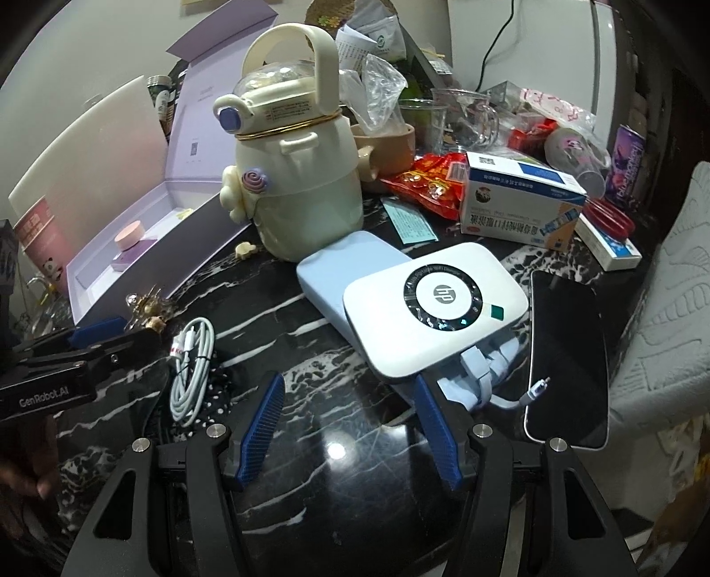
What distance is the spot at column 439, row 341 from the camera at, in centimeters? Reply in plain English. From where the picture was taken, the spot at column 439, row 341 is about 12.1 cm away.
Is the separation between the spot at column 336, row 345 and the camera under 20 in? yes
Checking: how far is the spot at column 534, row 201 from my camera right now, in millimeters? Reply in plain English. Relative to the camera, the spot at column 534, row 201 sits at a depth of 188 mm.
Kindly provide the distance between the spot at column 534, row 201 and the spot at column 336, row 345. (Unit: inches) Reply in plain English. Between the spot at column 534, row 201 and the spot at column 336, row 345, the distance is 8.2 in.
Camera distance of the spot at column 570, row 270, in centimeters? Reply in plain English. From the viewpoint of this photo, the spot at column 570, row 270 is 19.8 cm away.
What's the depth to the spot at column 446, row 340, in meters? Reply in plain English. The distance between the lens and the spot at column 446, row 340 is 0.120 m.
